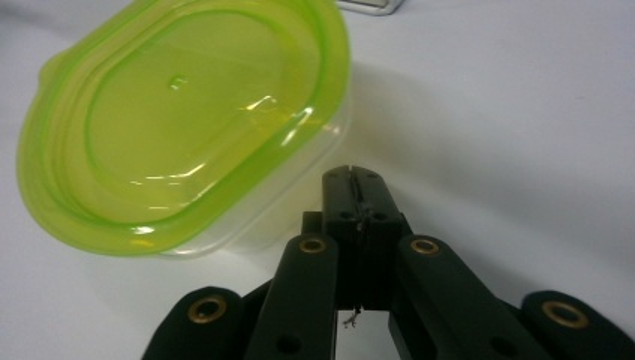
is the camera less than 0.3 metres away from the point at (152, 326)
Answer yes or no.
yes
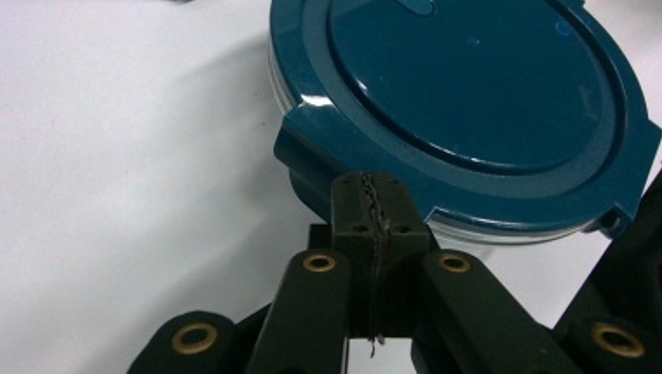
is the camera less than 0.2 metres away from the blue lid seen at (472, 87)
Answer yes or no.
yes
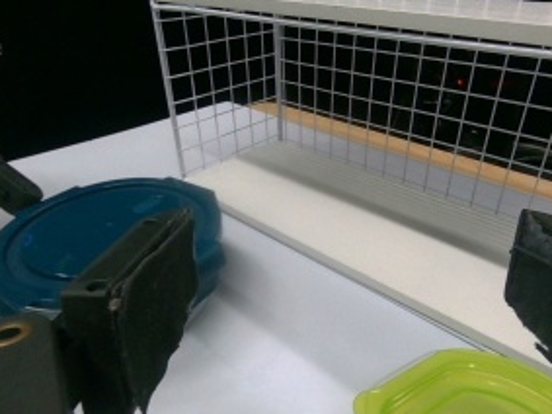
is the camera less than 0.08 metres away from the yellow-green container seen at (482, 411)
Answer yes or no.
no
